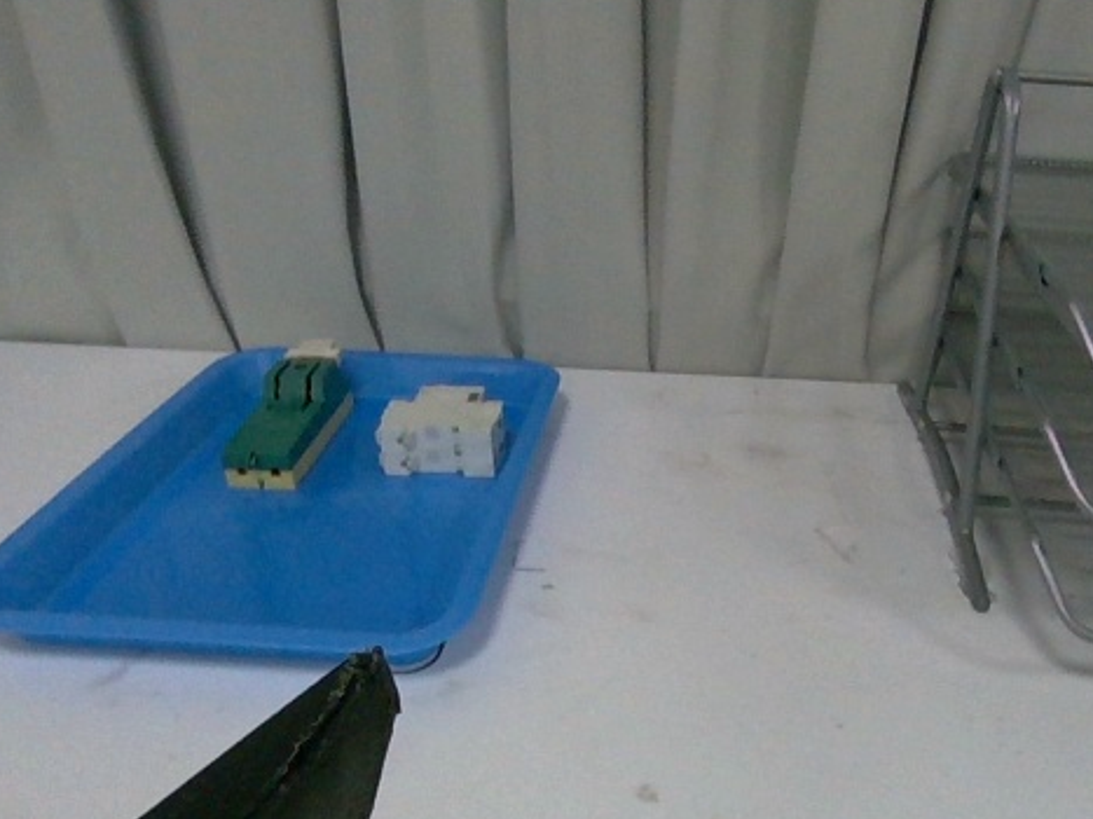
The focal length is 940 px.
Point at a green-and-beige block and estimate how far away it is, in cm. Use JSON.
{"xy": [284, 417], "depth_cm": 63.9}
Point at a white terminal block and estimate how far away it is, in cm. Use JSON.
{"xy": [441, 431], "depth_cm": 60.9}
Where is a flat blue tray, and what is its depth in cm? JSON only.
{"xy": [115, 569], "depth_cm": 53.0}
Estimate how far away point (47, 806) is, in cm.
39.3
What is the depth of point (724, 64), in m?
0.615
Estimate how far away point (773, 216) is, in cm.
67.9
